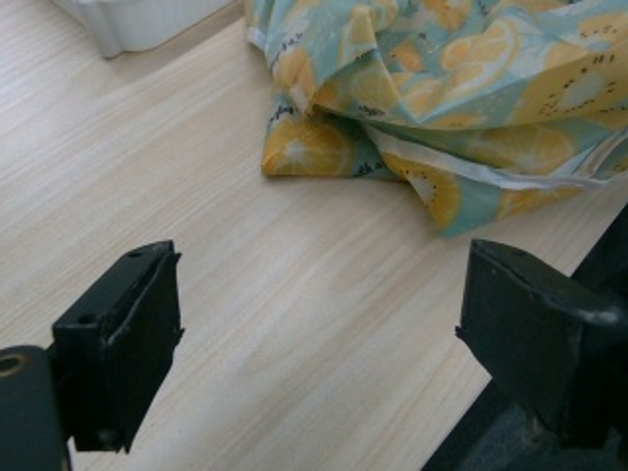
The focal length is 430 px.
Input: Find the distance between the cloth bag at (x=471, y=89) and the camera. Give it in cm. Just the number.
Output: 13.6
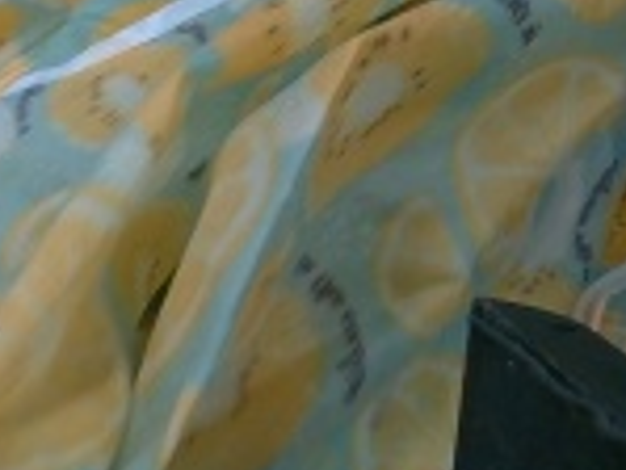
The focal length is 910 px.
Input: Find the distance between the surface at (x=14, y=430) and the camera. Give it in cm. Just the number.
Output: 17.8
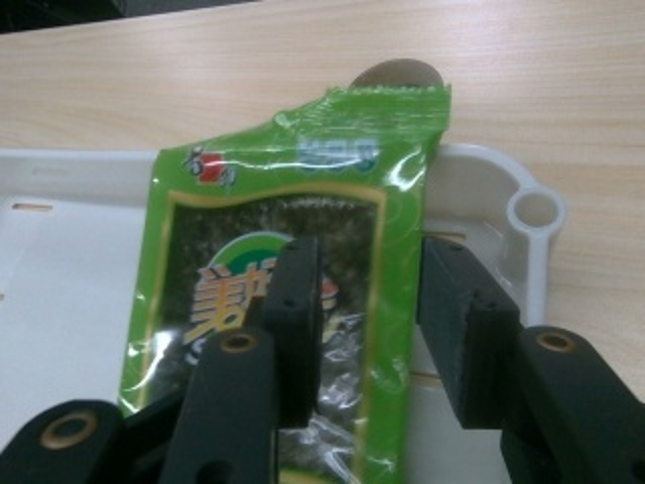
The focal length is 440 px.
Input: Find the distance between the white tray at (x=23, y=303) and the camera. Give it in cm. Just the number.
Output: 23.1
